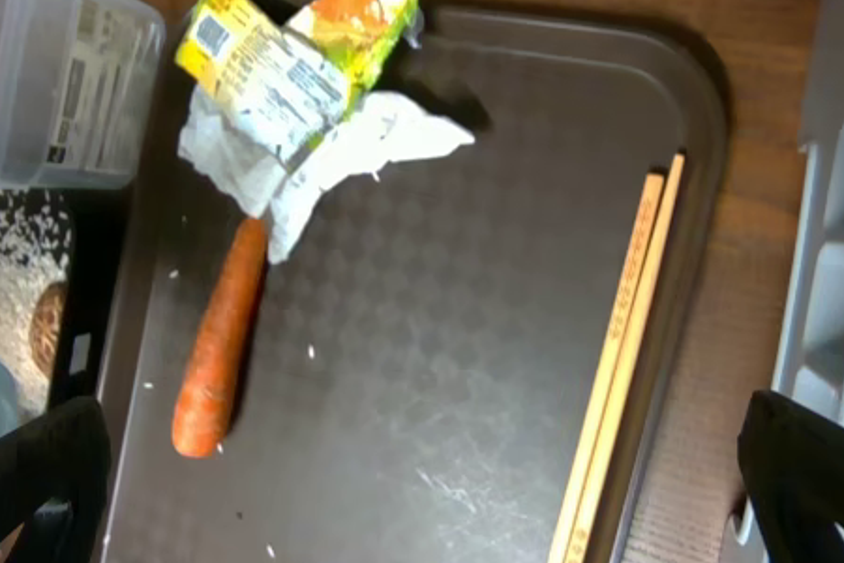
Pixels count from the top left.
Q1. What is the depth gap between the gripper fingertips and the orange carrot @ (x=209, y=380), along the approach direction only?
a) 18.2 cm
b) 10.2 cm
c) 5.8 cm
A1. a

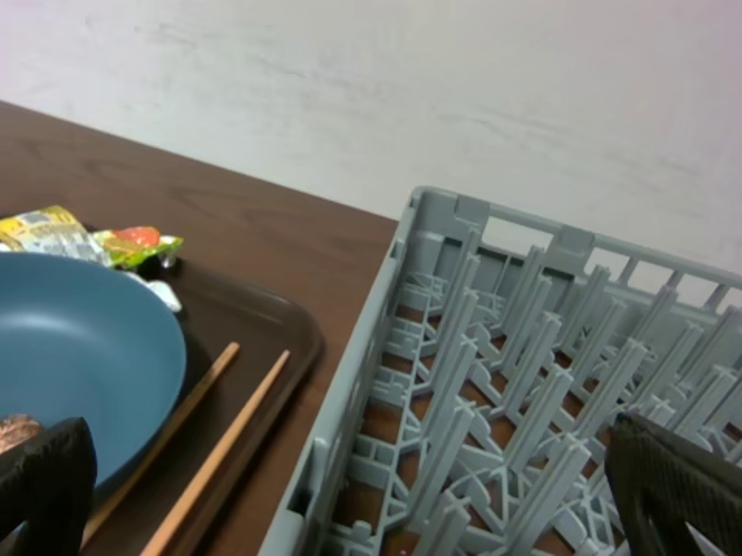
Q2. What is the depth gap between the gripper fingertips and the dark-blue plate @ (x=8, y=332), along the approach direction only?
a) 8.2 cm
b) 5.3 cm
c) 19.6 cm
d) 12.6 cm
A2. c

